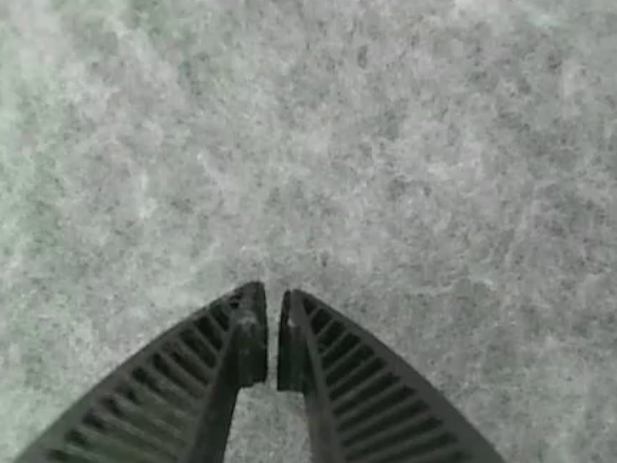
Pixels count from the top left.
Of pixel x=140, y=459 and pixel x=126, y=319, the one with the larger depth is pixel x=126, y=319.
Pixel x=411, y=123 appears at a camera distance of 14cm.
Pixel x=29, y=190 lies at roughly 14cm from the camera.
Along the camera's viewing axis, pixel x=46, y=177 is 14cm out.
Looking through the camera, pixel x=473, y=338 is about 14cm away.
